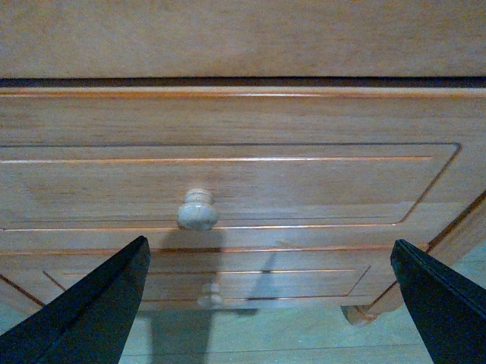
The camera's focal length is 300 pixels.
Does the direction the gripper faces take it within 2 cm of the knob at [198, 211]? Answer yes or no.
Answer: No
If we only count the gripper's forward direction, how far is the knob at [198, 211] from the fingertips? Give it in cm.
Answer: Around 5 cm
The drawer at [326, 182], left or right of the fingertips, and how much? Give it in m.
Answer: Right by 0.03 m
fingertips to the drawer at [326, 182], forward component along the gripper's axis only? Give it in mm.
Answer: Around 59 mm
